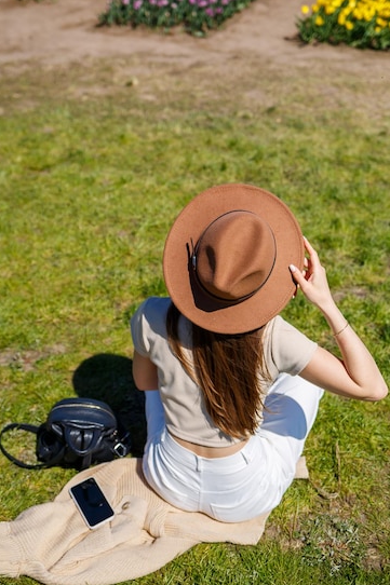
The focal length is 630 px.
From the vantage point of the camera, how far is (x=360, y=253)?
16.3 ft

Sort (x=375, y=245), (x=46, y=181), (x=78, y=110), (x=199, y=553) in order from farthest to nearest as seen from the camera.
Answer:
(x=78, y=110) > (x=46, y=181) > (x=375, y=245) > (x=199, y=553)

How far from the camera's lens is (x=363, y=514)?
3.09 m

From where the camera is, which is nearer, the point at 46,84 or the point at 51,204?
the point at 51,204

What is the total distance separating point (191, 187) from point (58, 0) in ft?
26.2

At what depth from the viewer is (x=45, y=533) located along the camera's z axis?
2796 millimetres

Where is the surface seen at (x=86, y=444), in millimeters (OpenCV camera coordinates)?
(-542, 762, 3168)

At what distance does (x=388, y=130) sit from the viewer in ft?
22.6

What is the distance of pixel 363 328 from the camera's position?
425cm

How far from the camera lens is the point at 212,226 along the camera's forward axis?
2.10m

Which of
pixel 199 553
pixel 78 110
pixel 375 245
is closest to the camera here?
pixel 199 553

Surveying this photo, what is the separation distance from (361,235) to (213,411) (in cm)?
317

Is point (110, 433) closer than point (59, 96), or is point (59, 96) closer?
point (110, 433)

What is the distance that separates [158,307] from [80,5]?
10898mm

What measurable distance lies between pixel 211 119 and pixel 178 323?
17.9 feet

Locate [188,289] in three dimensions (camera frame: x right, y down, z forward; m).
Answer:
(-0.02, -0.01, 2.21)

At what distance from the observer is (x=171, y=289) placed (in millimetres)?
2214

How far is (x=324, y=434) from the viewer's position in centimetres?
351

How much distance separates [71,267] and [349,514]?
2843 mm

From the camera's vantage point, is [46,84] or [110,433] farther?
[46,84]

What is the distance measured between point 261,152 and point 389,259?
2.16 metres

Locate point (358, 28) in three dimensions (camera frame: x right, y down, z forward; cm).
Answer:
(235, -381, 898)

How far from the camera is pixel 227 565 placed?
284cm
